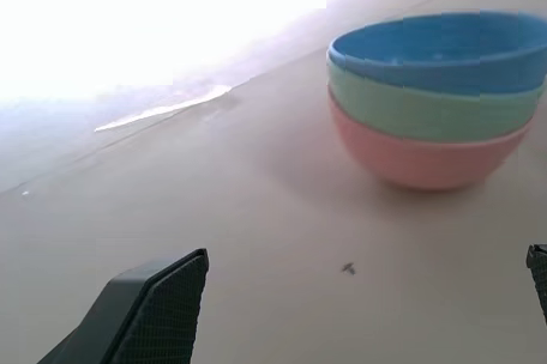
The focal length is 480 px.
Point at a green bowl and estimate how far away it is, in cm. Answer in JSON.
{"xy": [434, 110], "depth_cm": 24.3}
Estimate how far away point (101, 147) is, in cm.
34.6
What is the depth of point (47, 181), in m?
0.314
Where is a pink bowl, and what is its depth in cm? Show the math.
Pixel: (427, 158)
Edges: (338, 132), (502, 160)
Apparent span = sqrt((502 - 338)^2 + (160 - 132)^2) = 166 px
Actual span: about 9.8 cm
Distance = focal length * actual span / apparent span = 480 * 9.8 / 166 = 28.3 cm
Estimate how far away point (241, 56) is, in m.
0.469
